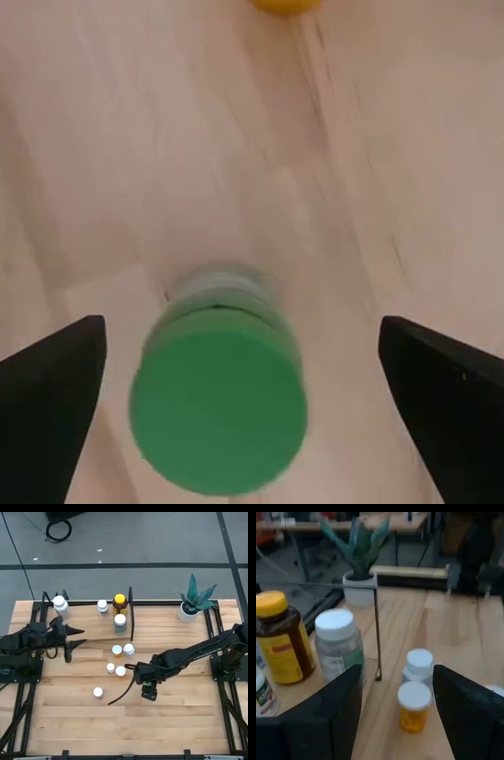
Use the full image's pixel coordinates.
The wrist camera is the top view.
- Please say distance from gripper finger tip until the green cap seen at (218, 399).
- 1.7 cm in a straight line.
